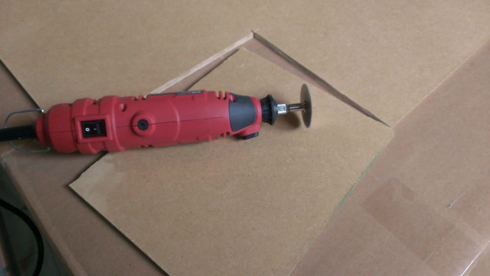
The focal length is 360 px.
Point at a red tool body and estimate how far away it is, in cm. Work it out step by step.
Location: (151, 118)
Opposite edges: (35, 127), (260, 112)
Apparent size = √((260 − 35)² + (127 − 112)²) = 225 px
Actual size ≈ 16.3 cm
Distance from the camera = focal length × actual size ÷ apparent size = 360 × 16.3 ÷ 225 = 26.1 cm
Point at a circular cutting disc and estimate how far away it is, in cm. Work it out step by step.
Location: (306, 105)
Opposite edges: (305, 84), (308, 126)
Apparent size = √((308 − 305)² + (126 − 84)²) = 42 px
Actual size ≈ 3.4 cm
Distance from the camera = focal length × actual size ÷ apparent size = 360 × 3.4 ÷ 42 = 29.1 cm
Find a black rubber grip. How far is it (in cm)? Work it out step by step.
Location: (241, 112)
Opposite edges: (240, 128), (242, 96)
Apparent size = √((242 − 240)² + (128 − 96)²) = 32 px
Actual size ≈ 2.5 cm
Distance from the camera = focal length × actual size ÷ apparent size = 360 × 2.5 ÷ 32 = 28.1 cm
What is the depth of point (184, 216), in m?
0.273
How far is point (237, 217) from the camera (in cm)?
27.3
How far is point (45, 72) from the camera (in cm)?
33.3
